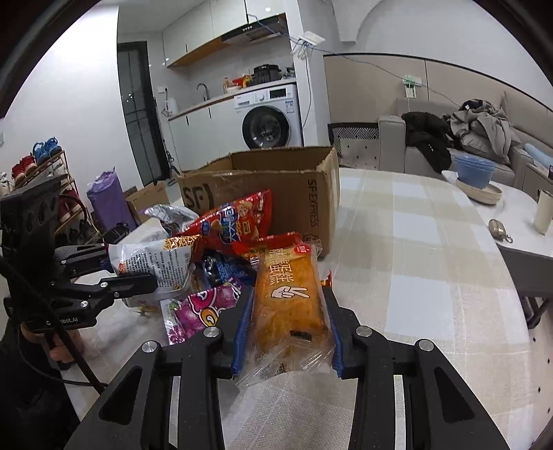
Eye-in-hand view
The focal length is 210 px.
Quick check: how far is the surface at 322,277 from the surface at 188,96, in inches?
approx. 138.7 inches

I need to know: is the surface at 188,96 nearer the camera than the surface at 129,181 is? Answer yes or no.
no

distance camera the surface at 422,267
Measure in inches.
approx. 8.4 inches

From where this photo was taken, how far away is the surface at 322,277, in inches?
approx. 8.9 inches

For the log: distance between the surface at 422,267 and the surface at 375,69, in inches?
approx. 93.5 inches

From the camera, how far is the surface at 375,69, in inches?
approx. 59.8 inches

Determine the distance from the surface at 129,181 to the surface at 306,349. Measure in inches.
approx. 83.4 inches

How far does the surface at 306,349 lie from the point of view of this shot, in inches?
approx. 3.2 inches

